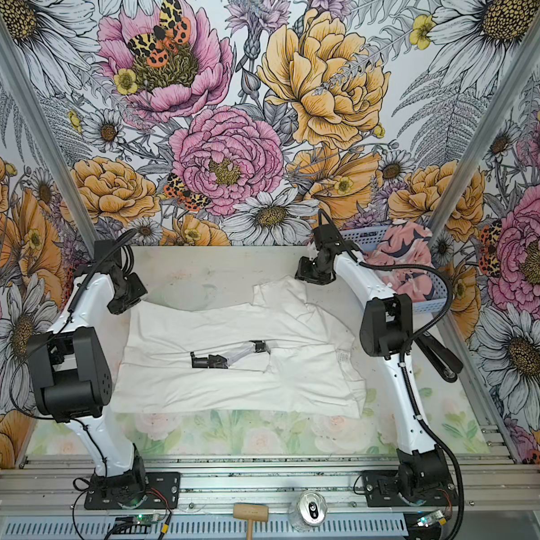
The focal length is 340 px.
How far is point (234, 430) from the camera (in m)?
0.842
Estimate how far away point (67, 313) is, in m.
0.550
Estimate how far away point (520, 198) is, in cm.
83.9
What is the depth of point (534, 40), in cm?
75.9
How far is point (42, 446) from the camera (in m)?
0.817
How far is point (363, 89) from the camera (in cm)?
87.0
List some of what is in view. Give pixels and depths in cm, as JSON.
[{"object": "aluminium front rail", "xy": [35, 487], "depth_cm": 78.1}]
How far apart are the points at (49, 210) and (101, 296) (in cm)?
52.7
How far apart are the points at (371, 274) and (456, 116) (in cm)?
53.3
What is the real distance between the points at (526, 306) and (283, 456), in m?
0.690
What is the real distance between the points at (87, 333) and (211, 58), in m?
0.701
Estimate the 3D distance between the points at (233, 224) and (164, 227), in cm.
24.1
